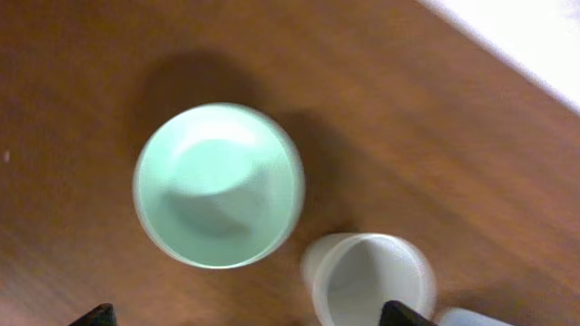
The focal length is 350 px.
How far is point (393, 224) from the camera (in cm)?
31.7
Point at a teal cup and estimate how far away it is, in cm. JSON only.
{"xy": [219, 183], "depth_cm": 30.0}
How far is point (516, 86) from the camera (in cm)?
33.0
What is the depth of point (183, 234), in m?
0.278
